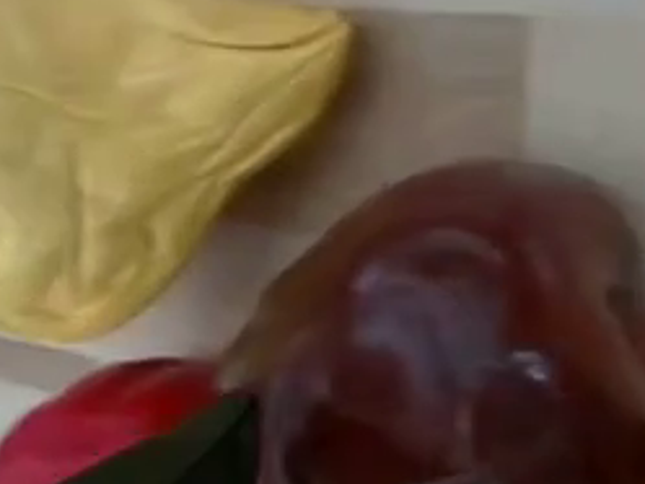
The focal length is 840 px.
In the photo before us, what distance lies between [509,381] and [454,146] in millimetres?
65

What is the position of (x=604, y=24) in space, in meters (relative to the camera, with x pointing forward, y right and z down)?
(0.136, 0.047, -0.036)

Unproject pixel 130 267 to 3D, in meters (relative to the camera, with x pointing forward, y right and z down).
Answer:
(0.153, -0.033, 0.005)

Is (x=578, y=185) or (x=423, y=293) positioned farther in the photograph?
(x=578, y=185)

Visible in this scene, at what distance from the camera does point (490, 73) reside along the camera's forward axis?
0.148m

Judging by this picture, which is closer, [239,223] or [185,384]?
[185,384]

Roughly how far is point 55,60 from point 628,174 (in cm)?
9.5

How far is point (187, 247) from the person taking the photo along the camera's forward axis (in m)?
0.160

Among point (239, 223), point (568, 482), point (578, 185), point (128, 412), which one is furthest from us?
point (239, 223)

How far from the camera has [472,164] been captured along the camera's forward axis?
0.471 feet

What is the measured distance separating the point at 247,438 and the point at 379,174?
0.257 feet

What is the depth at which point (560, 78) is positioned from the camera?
0.142 m

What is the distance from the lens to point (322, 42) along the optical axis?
5.85 inches

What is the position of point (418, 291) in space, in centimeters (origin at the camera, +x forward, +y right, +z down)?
(10.8, 1.3, 0.6)

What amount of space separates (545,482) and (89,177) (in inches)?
3.37

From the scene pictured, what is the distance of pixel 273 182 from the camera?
0.591 feet

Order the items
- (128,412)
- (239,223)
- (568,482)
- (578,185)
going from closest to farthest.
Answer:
(568,482) < (578,185) < (128,412) < (239,223)

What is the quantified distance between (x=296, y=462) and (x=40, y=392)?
152 millimetres

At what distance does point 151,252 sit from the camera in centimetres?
15.4

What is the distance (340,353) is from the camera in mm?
112

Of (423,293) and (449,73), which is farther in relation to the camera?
(449,73)

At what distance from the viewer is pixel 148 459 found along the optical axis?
0.279 feet

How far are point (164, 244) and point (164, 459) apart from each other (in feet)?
0.242
